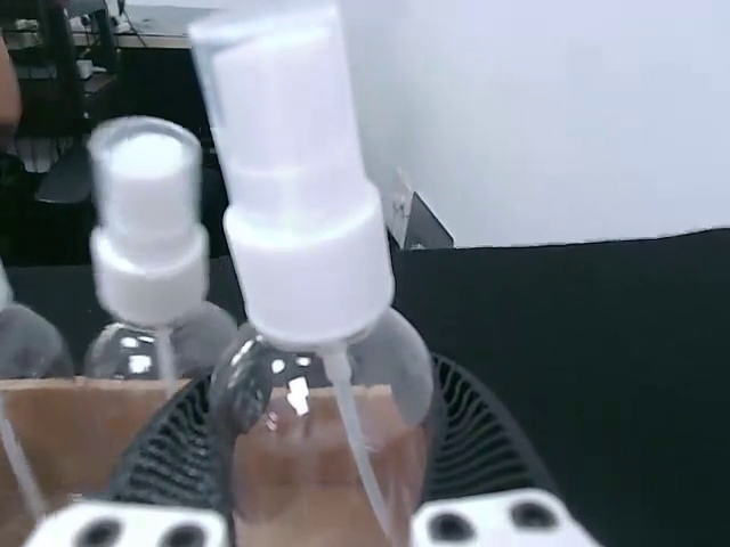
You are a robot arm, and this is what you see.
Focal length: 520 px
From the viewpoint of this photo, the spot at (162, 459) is 89 mm away.
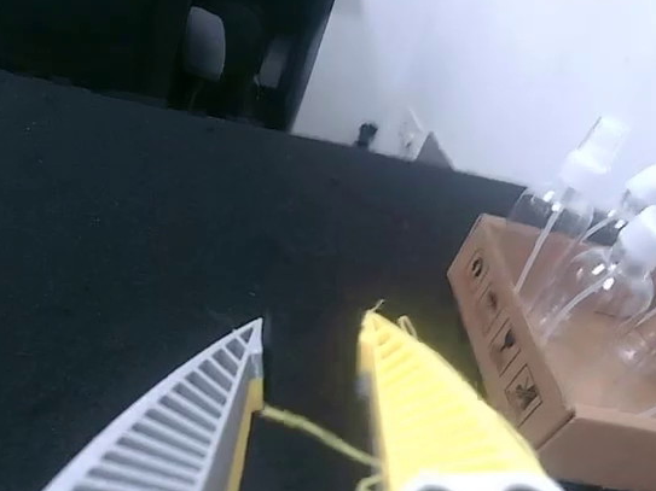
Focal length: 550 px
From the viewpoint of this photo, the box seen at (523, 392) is 277 mm away.
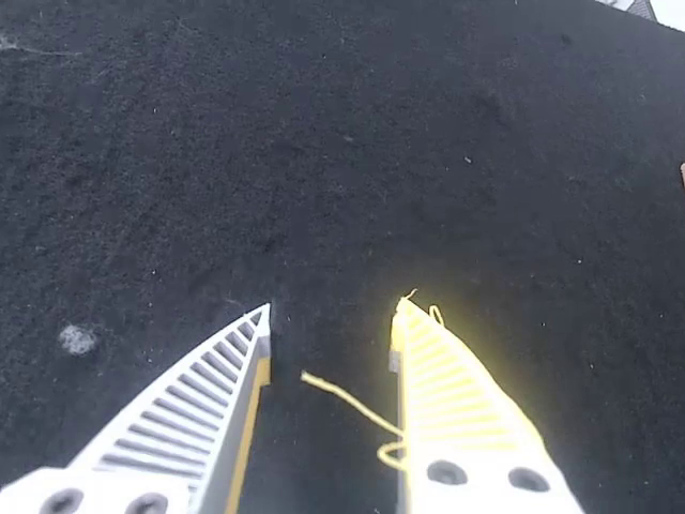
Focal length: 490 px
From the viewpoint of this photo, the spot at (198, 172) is 213 mm away.
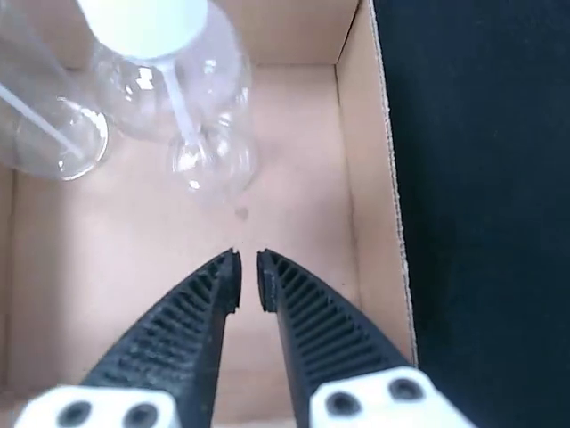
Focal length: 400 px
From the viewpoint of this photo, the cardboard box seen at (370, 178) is 167 mm away.
